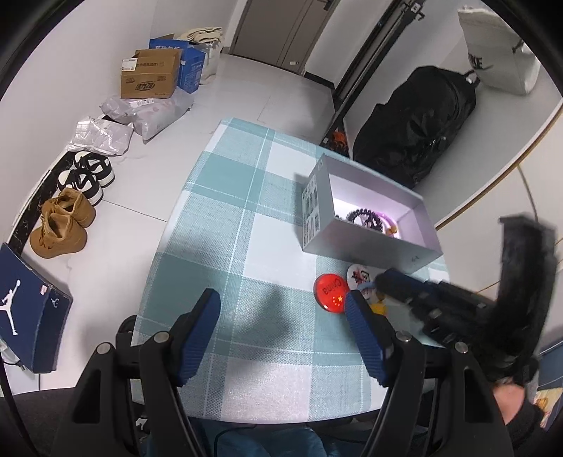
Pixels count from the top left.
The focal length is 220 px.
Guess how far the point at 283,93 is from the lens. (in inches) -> Roughly 55.9in.
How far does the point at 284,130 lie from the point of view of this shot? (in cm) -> Roughly 111.4cm.
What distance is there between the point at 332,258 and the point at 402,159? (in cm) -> Roughly 42.2cm.
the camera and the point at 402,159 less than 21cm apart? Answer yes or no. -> No.
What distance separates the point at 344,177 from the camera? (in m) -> Roughly 0.256m.
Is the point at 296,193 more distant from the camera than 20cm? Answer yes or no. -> Yes.
